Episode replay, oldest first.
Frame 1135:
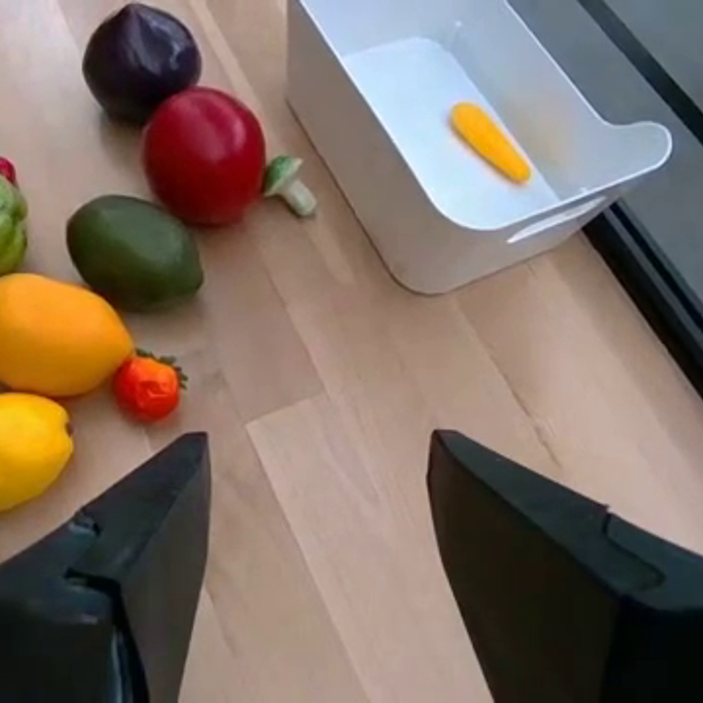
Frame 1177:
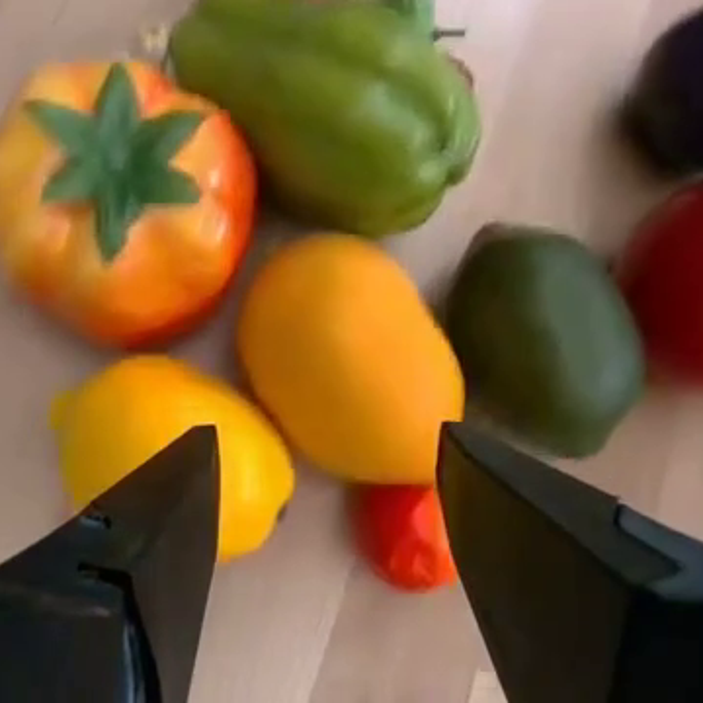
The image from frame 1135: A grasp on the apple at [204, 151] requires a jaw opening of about 0.065 m.
